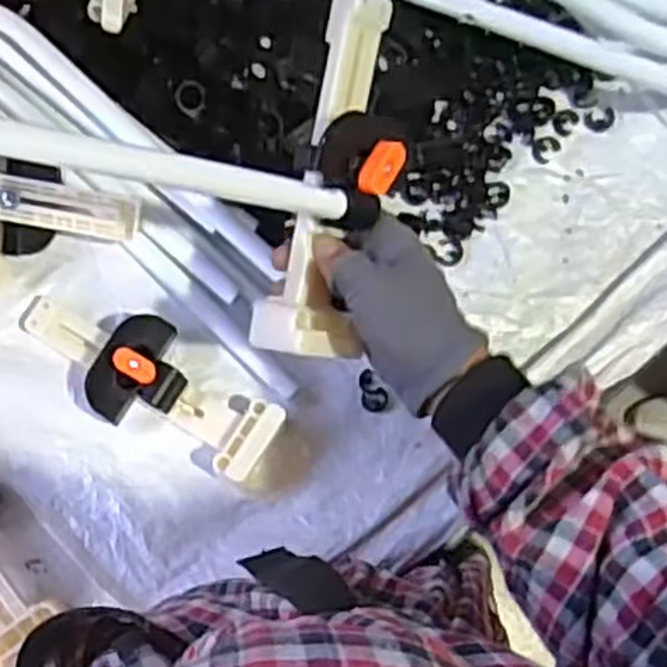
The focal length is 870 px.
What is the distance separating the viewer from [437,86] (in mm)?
703

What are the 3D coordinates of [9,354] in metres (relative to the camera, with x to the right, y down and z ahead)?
(-0.238, 0.016, 0.621)

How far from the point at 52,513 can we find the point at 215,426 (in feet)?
0.432

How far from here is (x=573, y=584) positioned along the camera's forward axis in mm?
398

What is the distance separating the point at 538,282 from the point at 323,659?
48.7 centimetres

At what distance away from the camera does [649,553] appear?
0.387m

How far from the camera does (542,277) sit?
0.678 meters

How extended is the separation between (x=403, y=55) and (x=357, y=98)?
0.199m

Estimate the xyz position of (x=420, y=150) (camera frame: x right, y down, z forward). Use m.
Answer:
(0.061, -0.131, 0.689)

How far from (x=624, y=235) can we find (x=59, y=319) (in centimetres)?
42.1

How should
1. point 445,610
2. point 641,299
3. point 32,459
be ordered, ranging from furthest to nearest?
point 641,299
point 32,459
point 445,610

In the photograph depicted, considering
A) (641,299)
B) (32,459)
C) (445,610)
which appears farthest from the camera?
(641,299)

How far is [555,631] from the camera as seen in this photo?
1.328 feet

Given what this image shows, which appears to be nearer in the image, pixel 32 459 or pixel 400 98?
pixel 32 459

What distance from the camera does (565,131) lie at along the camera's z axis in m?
0.709

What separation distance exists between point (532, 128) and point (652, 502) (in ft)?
1.235

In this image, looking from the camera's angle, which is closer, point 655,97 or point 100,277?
point 100,277

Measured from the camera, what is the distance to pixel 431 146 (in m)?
0.691

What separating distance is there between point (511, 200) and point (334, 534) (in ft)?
0.920

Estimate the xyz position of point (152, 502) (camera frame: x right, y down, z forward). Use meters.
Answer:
(-0.130, 0.121, 0.603)

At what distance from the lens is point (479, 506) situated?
0.439 metres

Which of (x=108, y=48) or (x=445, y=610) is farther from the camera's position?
(x=108, y=48)

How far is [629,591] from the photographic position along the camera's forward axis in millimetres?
386
